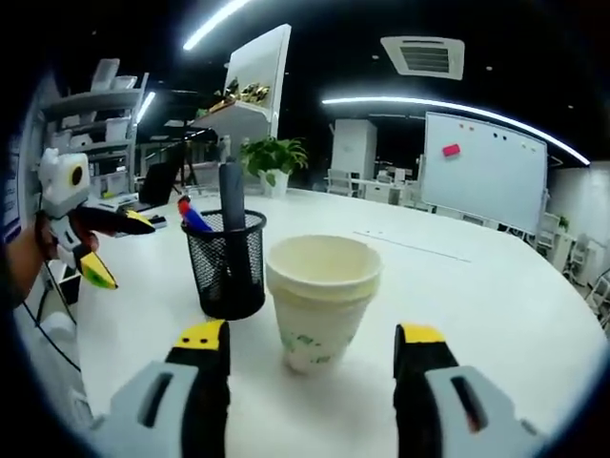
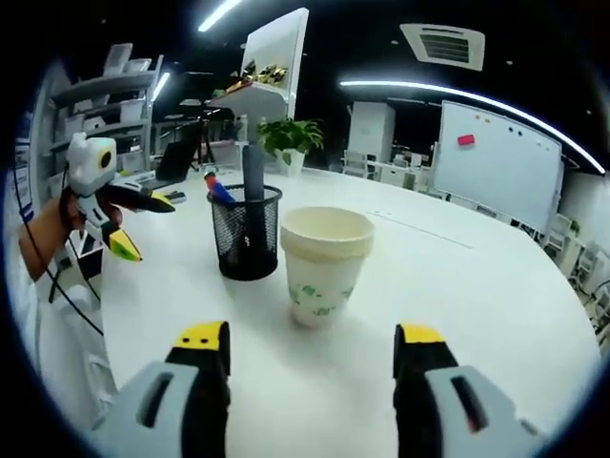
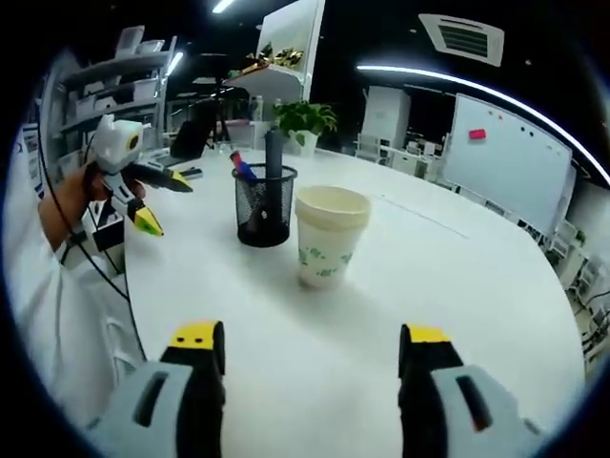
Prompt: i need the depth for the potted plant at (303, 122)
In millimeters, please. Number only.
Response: 888

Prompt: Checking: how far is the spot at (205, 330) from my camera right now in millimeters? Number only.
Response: 79

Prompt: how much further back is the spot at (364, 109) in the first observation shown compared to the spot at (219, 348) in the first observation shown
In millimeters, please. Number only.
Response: 4533

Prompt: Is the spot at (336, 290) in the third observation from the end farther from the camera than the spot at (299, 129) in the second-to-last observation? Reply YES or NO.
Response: NO.

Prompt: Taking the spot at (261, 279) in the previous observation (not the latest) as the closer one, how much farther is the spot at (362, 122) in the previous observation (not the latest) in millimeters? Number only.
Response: 4694

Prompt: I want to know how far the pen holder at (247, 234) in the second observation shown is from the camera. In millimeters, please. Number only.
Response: 206

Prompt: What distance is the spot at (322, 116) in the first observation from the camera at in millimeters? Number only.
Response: 4918

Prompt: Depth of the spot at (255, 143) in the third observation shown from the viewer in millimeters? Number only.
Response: 1071

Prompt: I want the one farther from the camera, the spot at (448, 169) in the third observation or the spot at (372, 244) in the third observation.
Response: spot at (448, 169) in the third observation

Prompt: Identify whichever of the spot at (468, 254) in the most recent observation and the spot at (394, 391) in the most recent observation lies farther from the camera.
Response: spot at (468, 254) in the most recent observation

